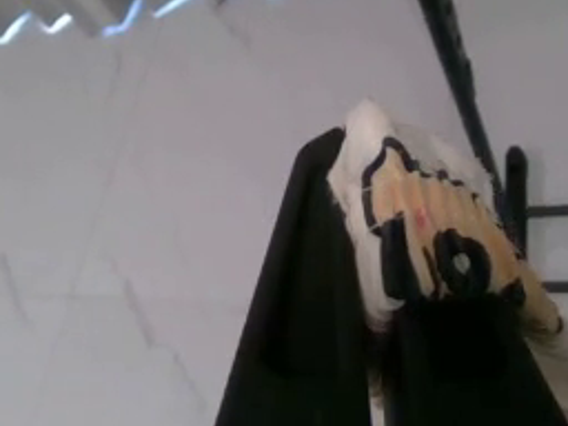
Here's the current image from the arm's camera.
1. Looking at this photo, what's the depth of point 309,69? Tell me briefly.
The distance between the lens and point 309,69 is 1.68 meters.
2. Quick one: depth of point 47,416? Tell me briefly.
Seen from the camera, point 47,416 lies at a depth of 1.51 meters.
3. For my depth test, please say which of point 271,87 and point 138,34 is the farther object. Tell me briefly.
Of the pair point 271,87 and point 138,34, the one farther out is point 138,34.
4. What's nearer the camera in this picture, point 511,14 or point 520,194? Tell me briefly.
From the camera's viewpoint, the closer of point 511,14 and point 520,194 is point 520,194.
5. How far away from the viewer does point 511,167 sit? Tell me briefly.
Relative to the camera, point 511,167 sits at a depth of 1.31 meters.
6. Distance from point 309,69 to point 138,34? Tell me briefly.
Taking depth into account, point 138,34 and point 309,69 are 0.57 meters apart.
7. Find the real distance, not the image one, between point 271,87 and point 520,194. Tell me briefly.
Point 271,87 and point 520,194 are 0.66 meters apart.
